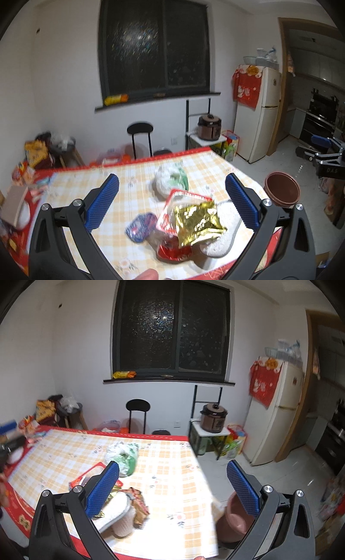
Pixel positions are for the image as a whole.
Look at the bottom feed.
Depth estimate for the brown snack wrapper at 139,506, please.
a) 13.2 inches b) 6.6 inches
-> a) 13.2 inches
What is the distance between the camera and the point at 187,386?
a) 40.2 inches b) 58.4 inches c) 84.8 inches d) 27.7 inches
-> b) 58.4 inches
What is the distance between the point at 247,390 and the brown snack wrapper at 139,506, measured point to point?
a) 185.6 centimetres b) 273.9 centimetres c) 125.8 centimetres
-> a) 185.6 centimetres
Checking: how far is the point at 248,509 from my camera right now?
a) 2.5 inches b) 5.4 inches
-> a) 2.5 inches
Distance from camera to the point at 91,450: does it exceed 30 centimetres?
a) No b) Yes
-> b) Yes
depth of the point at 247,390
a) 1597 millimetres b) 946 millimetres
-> a) 1597 millimetres
